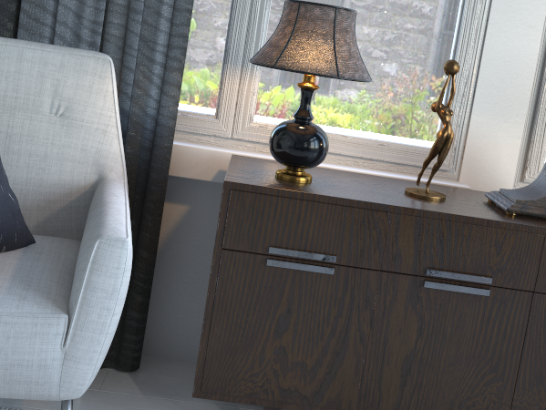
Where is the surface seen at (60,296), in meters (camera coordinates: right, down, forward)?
(-0.39, 0.17, 1.54)

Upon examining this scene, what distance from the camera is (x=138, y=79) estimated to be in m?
2.00

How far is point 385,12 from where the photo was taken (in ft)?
6.98

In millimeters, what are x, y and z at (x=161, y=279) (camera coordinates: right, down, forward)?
(-303, 201, 2256)

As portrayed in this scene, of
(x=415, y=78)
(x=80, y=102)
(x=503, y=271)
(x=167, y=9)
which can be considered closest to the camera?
(x=503, y=271)

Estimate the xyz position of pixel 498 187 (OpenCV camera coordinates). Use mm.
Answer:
(621, -48, 2207)

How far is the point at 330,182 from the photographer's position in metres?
1.87

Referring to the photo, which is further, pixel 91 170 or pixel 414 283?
pixel 91 170

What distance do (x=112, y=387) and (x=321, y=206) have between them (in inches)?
30.4

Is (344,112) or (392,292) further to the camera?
(344,112)

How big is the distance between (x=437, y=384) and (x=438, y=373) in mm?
27

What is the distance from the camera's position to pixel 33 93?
186 cm

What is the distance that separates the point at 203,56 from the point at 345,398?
956 mm

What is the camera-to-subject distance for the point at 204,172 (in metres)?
2.12

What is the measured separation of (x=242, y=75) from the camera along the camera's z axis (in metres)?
2.13

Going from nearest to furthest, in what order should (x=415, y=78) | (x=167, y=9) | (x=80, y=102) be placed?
(x=80, y=102)
(x=167, y=9)
(x=415, y=78)

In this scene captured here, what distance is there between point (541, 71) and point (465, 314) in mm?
778

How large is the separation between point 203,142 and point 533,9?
0.96 metres

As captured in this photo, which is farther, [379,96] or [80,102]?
[379,96]

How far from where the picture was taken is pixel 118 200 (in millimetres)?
1723

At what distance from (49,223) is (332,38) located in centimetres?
79

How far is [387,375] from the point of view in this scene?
179cm

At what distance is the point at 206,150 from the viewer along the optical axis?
211cm
